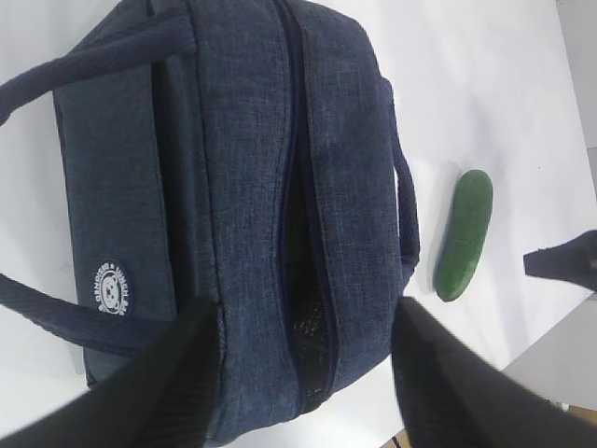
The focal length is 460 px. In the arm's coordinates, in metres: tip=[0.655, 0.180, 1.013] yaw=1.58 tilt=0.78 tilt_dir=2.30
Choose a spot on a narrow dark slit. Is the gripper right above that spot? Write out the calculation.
Narrow dark slit: pixel (300, 234)
Where the gripper would land: (84, 286)
Offset right in the image: about 0.062 m
Offset up in the image: about 0.032 m
Image right, in the arm's axes = (cos(yaw), sin(yaw)) = (cos(1.58), sin(1.58)) = (-0.009, 1.000)
Image up, in the arm's axes = (-sin(yaw), cos(yaw)) = (-1.000, -0.009)
Move = offset right * image right + offset up * image up = 0.062 * (-0.009, 1.000) + 0.032 * (-1.000, -0.009) = (-0.033, 0.062) m
Target = tip + move = (0.655, 0.180) + (-0.033, 0.062) = (0.622, 0.242) m
Length of the move = sqrt((-0.033)^2 + 0.062^2) = 0.070 m
Lined up (within 0.02 m)? 0.070 >= 0.02, so no
